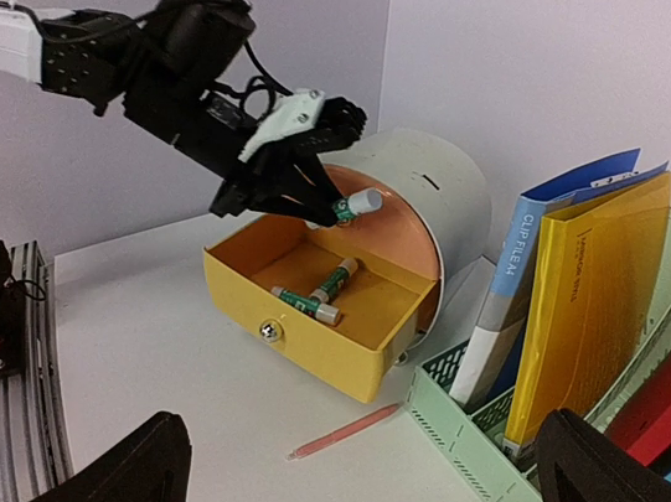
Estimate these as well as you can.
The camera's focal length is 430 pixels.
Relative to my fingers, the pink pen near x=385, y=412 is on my right.
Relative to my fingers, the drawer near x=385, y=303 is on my right.
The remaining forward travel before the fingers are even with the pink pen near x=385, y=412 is 10.3 inches.
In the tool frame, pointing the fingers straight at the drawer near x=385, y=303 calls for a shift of 1.0 inches right and 8.2 inches down.
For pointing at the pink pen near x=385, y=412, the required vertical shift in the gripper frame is down.
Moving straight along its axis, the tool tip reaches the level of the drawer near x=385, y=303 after 13.1 inches.
